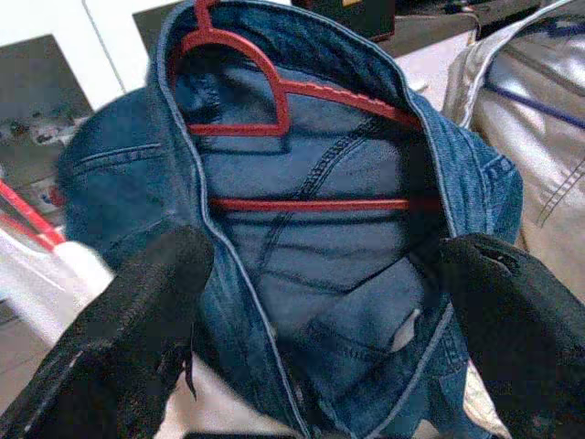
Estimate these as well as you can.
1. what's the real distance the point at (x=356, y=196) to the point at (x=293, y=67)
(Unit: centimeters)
About 8.5 centimeters.
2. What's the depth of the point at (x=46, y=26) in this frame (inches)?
About 22.0 inches.
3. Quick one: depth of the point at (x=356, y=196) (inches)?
About 9.2 inches.
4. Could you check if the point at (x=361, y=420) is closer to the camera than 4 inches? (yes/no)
No.
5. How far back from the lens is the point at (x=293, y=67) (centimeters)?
About 21.1 centimeters.
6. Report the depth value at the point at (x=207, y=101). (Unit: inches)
About 8.8 inches.
